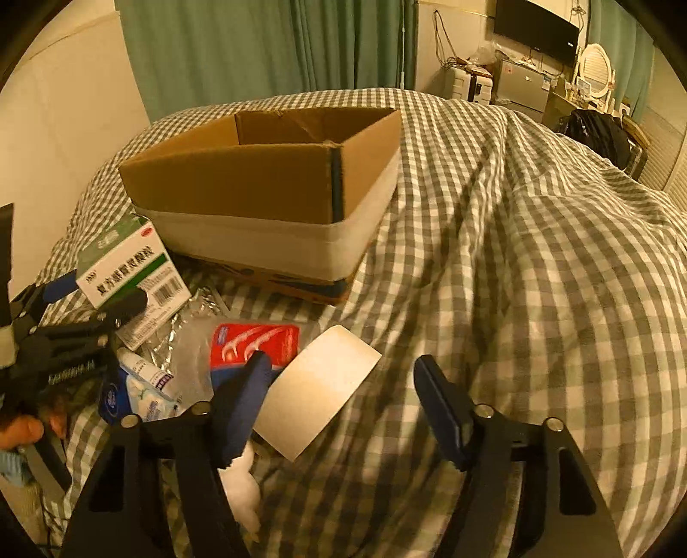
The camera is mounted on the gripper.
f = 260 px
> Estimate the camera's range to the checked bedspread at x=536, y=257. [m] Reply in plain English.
It's about 0.164 metres away.
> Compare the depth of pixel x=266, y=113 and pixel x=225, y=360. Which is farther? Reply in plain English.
Probably pixel x=266, y=113.
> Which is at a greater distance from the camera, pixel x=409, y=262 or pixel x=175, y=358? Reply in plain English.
pixel x=409, y=262
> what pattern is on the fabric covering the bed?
checked, dark and light
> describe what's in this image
Black gripper jaws reach over a checked bedspread holding an open cardboard box, a medicine box with Chinese text and a few small packages, with a curtain, a wall-mounted screen and a mirror in the background.
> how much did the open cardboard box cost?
can't tell from the photo
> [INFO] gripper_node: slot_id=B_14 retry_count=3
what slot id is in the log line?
B_14
